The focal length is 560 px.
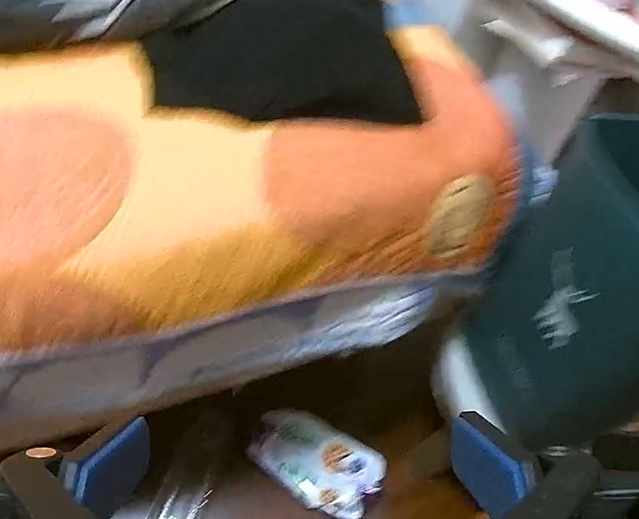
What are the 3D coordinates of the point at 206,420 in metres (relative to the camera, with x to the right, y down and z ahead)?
(-0.138, 0.195, 0.658)

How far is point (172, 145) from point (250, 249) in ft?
0.311

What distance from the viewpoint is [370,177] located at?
1.355 feet

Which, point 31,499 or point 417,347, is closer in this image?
point 31,499

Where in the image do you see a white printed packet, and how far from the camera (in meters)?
[319,466], 0.639 meters

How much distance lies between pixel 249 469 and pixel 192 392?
21.9 cm

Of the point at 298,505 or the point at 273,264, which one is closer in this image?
the point at 273,264

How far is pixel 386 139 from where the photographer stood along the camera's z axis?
430 mm

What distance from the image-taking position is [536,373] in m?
0.488

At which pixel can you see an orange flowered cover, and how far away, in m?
(81, 206), 0.340 m

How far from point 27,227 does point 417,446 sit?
1.849 feet

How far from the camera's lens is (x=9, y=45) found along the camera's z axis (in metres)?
0.404

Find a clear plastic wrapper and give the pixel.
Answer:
[183, 508]

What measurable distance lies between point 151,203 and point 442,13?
76.4cm

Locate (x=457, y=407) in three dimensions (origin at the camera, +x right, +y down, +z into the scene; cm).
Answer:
(14.9, 15.7, 57.8)

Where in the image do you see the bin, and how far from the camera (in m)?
(631, 274), 0.368 m

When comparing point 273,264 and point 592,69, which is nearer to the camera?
point 273,264

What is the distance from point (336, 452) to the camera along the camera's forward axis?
0.648 m

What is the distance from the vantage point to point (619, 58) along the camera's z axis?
75.8 centimetres

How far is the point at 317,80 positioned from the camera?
413mm

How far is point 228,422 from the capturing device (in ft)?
2.184
